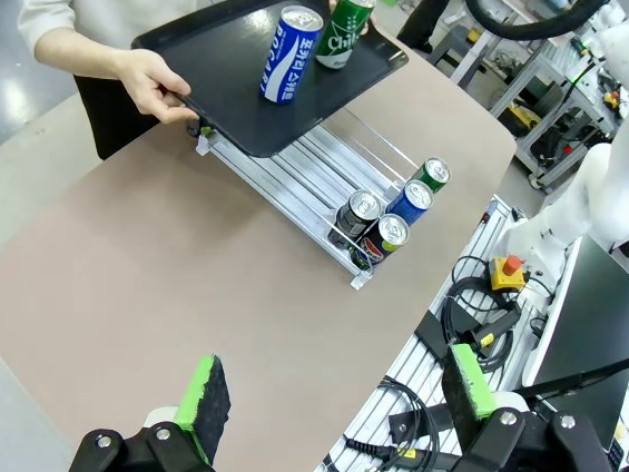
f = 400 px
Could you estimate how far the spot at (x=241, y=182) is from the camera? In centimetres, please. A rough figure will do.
I'd say 70cm.

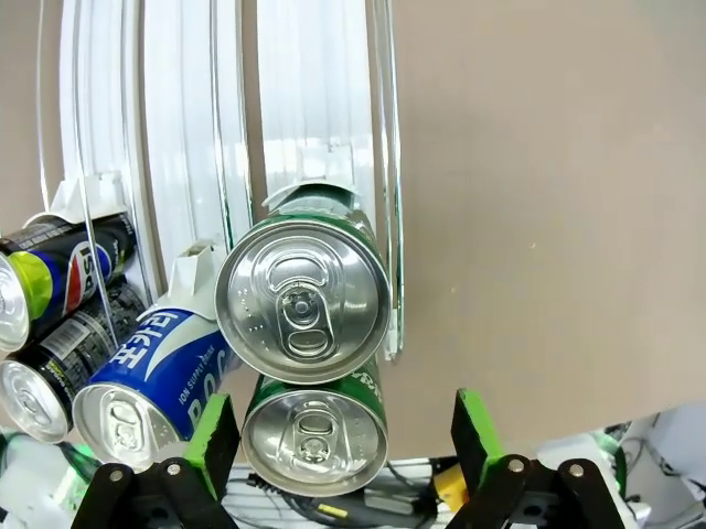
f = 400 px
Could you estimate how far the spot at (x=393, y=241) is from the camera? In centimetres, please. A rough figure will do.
I'd say 25cm.

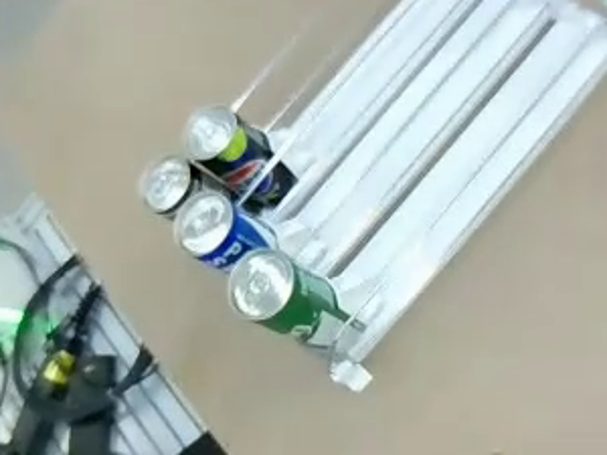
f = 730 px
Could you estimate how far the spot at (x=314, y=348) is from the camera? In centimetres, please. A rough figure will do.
I'd say 61cm.

